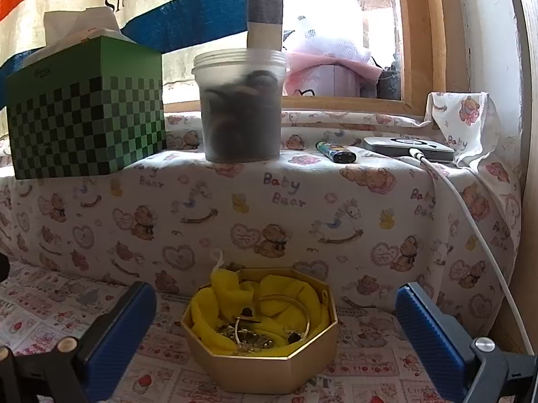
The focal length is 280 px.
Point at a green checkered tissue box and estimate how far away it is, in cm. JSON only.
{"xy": [84, 110], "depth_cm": 20.7}
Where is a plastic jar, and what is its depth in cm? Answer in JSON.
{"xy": [241, 82], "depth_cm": 23.2}
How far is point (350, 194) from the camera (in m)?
0.233
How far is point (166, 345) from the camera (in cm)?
21.2
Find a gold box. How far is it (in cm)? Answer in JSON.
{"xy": [236, 372], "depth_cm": 16.1}
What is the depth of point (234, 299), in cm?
23.1
